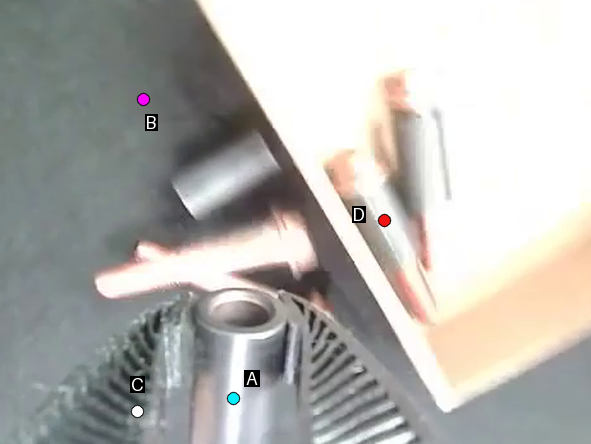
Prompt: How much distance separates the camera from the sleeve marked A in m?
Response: 0.122 meters.

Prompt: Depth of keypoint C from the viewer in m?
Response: 0.095 meters.

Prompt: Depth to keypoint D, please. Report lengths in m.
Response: 0.234 meters.

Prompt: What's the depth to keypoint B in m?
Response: 0.217 meters.

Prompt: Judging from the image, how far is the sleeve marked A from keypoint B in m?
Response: 0.134 meters.

